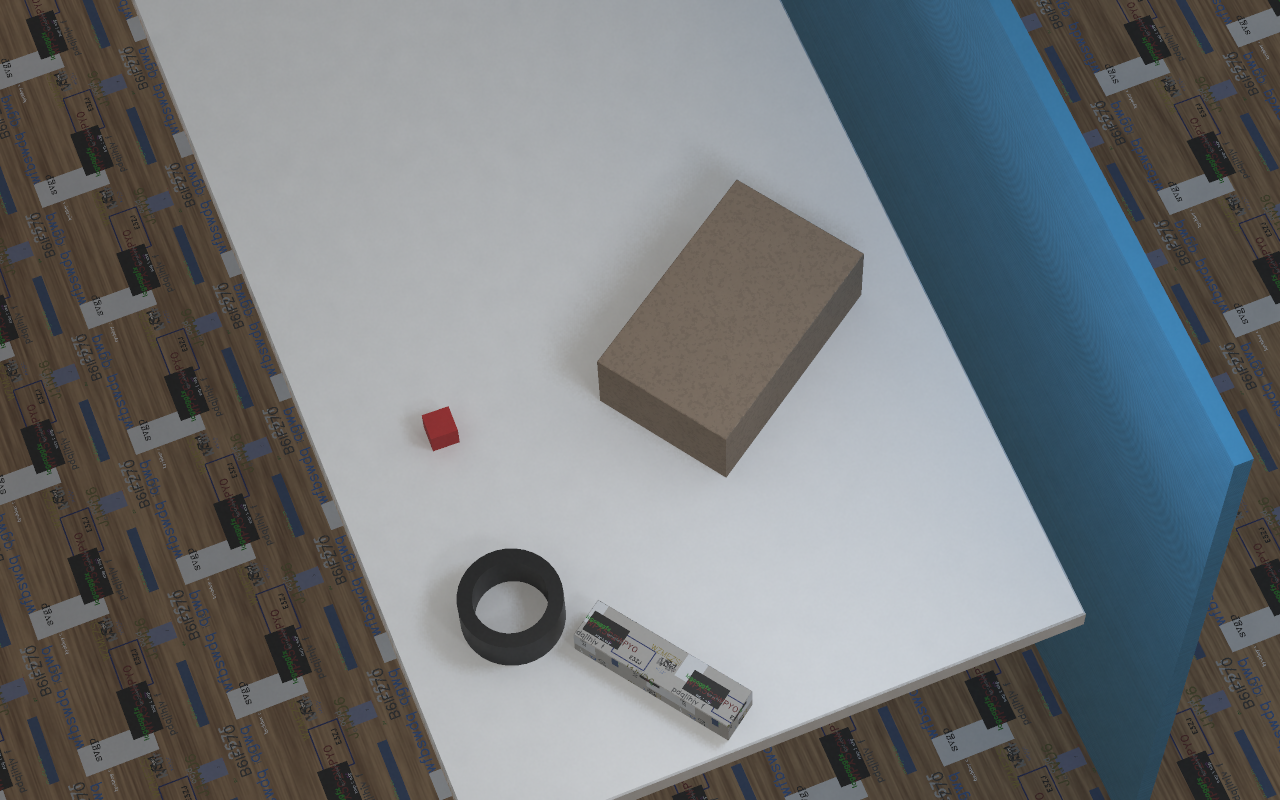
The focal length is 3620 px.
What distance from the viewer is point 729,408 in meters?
3.62

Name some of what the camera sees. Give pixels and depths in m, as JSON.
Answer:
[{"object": "cube", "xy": [440, 428], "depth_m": 3.692}]

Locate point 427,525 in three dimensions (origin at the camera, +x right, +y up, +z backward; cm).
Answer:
(-21.6, -12.7, -367.7)

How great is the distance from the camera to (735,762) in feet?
14.38

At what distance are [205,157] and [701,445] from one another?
0.64m

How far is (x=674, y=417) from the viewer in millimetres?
3644

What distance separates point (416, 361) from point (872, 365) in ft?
1.55

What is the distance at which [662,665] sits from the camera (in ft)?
11.69

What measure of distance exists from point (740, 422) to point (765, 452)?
91mm

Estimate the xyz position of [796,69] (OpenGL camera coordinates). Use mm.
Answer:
(168, 356, -3899)

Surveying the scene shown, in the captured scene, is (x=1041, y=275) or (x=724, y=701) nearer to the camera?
(x=724, y=701)

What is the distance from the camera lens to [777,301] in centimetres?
367.4

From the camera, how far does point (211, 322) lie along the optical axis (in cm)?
465.9

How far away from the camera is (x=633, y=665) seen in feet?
11.69

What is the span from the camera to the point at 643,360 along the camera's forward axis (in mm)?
3649

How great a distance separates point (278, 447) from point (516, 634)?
1.08 meters

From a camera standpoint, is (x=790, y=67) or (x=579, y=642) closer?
(x=579, y=642)

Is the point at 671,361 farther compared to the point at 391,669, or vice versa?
the point at 391,669
